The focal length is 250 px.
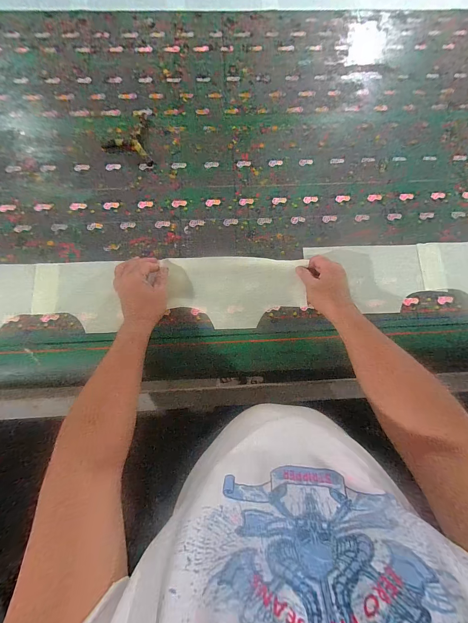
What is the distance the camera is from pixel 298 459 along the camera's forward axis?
1.034 ft

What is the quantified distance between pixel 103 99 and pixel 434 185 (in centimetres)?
83.9

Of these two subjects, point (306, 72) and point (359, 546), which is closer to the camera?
point (359, 546)

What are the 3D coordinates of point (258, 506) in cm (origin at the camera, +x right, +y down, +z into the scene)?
(2.6, 20.8, 27.2)

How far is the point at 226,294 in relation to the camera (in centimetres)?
54.4

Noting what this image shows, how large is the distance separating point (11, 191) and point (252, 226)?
1.840ft

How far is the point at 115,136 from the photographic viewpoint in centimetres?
61.2

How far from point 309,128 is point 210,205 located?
13.09 inches

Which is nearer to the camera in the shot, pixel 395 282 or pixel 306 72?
pixel 395 282

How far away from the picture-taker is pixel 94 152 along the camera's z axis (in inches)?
23.87

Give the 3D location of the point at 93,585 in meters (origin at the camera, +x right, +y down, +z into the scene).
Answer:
(-0.120, 0.234, 0.217)

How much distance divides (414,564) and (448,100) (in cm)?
96.4

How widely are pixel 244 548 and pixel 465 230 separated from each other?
75.2 centimetres

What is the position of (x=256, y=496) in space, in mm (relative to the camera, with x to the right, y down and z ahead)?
(25, 206, 283)

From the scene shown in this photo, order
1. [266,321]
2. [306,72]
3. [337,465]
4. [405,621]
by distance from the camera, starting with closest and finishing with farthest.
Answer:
[405,621], [337,465], [266,321], [306,72]

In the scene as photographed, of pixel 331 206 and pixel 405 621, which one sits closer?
pixel 405 621

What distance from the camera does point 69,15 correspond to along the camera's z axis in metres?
0.71

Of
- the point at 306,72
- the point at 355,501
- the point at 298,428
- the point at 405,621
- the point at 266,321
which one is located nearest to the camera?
the point at 405,621

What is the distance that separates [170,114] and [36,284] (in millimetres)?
515

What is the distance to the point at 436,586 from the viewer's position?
18.5 cm

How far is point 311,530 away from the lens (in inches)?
9.87

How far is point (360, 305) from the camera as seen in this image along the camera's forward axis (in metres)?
0.54

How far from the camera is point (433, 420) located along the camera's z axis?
31.5cm
